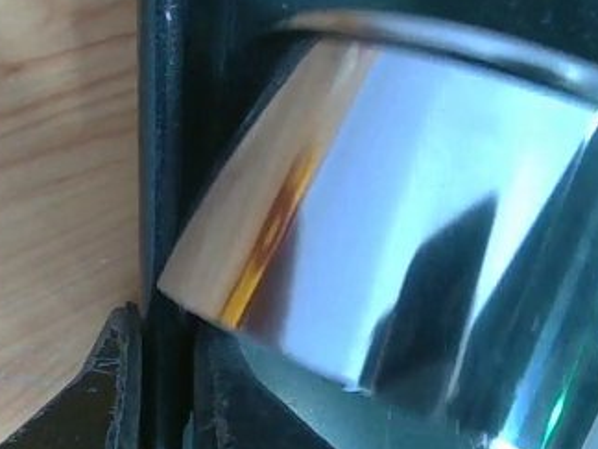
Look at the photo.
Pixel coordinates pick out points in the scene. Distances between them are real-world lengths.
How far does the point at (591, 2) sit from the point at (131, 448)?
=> 10.4 centimeters
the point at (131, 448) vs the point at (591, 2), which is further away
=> The point at (591, 2)
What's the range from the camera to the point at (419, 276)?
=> 10.4 centimeters
